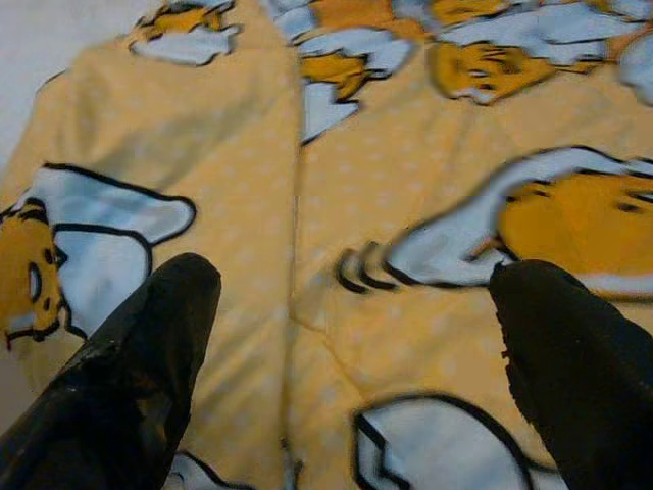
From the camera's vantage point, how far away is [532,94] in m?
0.373

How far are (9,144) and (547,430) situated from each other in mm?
534

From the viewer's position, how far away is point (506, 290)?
9.5 cm

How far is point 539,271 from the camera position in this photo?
0.089 m

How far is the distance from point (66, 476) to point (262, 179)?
29.1 cm

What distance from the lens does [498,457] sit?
19.8 cm

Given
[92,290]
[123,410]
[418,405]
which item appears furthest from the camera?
[92,290]

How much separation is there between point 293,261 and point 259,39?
30.5cm

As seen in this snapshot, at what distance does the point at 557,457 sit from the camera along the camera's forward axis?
7.5cm

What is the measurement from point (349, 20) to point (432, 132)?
25.9cm

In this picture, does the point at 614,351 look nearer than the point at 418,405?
Yes

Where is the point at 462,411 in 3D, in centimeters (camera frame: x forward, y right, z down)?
(21.1, 7.1, 8.9)

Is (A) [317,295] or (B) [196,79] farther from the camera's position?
(B) [196,79]

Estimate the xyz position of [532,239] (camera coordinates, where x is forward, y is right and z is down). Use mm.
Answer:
(261, 132, 0)

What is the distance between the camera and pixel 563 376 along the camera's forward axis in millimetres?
74

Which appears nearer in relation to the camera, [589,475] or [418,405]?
[589,475]

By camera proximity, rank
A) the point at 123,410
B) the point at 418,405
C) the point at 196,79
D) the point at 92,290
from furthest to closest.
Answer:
the point at 196,79, the point at 92,290, the point at 418,405, the point at 123,410

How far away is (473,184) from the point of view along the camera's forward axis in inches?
11.71

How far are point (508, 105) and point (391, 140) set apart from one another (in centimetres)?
11.5

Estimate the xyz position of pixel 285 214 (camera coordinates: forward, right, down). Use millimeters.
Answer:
(304, -30, -18)

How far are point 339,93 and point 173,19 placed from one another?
0.269 metres

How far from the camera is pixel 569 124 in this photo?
1.102 ft

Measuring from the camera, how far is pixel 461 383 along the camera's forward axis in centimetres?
21.7
